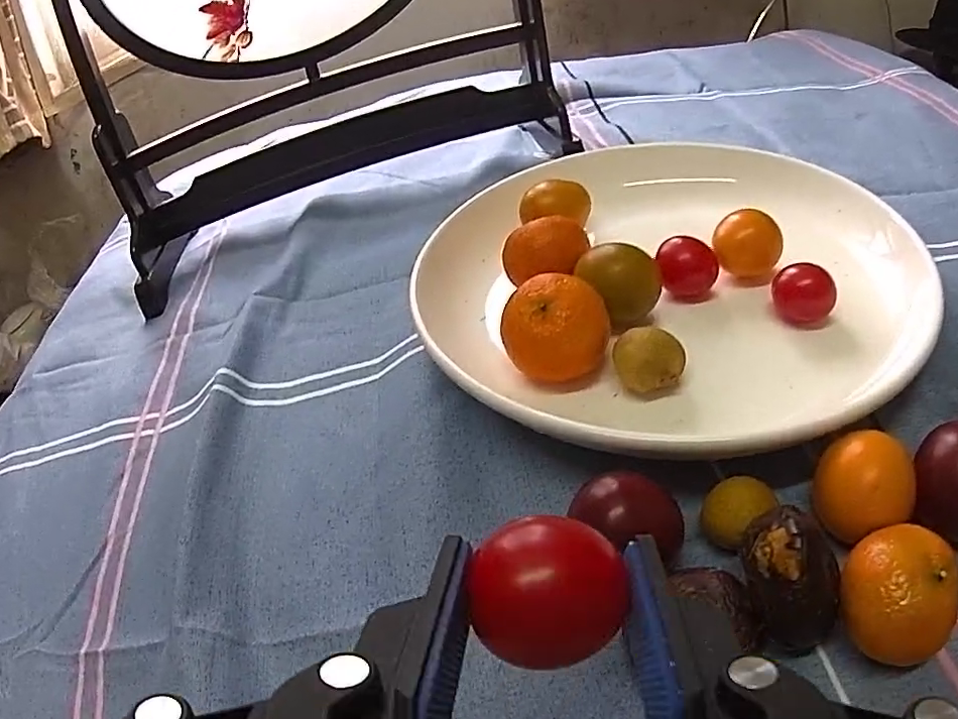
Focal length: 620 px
1. If the items were listed from top to bottom as they appear in the image, would the big orange mandarin seen at (557,325) come before the red tomato seen at (546,584)?
Yes
2. In a depth map coloured red for near and blue for far, would the big orange mandarin seen at (557,325) be bluer than the red tomato seen at (546,584)?
Yes
